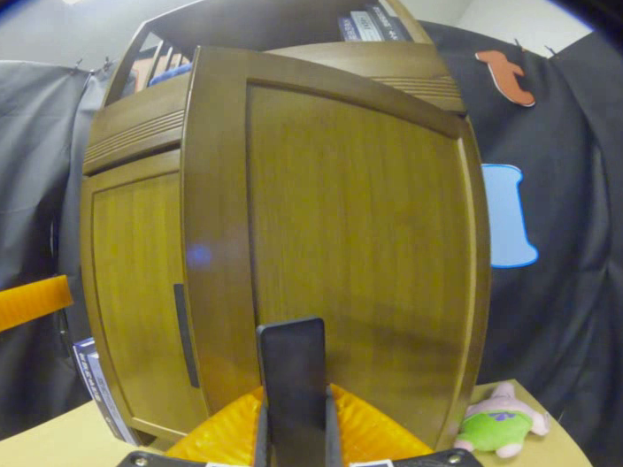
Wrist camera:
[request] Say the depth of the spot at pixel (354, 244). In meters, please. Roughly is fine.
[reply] ~0.17 meters
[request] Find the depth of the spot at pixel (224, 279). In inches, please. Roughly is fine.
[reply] ~5 inches
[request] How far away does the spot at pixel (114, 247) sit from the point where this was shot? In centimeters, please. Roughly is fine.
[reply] ~32 centimeters
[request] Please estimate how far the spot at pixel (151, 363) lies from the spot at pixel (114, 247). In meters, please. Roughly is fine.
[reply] ~0.19 meters
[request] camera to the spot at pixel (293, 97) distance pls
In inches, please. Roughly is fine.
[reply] ~6 inches
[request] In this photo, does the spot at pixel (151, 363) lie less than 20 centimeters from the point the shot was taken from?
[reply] Nope
